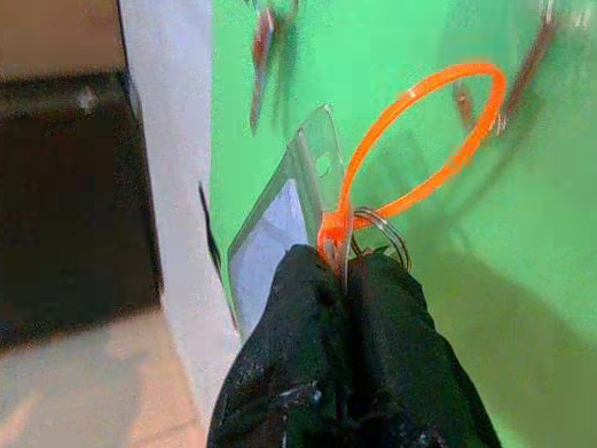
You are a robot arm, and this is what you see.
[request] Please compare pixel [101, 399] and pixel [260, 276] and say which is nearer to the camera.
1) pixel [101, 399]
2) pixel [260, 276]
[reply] 2
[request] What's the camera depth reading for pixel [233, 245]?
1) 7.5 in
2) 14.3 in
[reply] 1
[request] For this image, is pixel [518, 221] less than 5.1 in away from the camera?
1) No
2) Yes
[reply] 2
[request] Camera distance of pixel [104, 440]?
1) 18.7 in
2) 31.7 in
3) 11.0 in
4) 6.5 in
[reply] 2
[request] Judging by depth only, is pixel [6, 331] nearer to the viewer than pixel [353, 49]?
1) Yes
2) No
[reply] 2
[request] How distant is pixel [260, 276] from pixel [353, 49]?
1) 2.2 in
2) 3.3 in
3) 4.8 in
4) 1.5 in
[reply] 2
